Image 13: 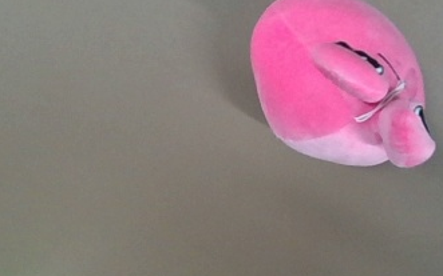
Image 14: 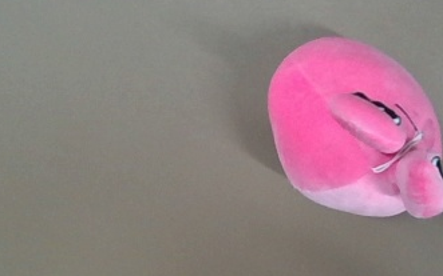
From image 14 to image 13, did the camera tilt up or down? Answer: Down.
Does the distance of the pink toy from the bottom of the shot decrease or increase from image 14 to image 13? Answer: Increase.
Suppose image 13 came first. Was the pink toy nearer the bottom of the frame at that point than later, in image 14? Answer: No.
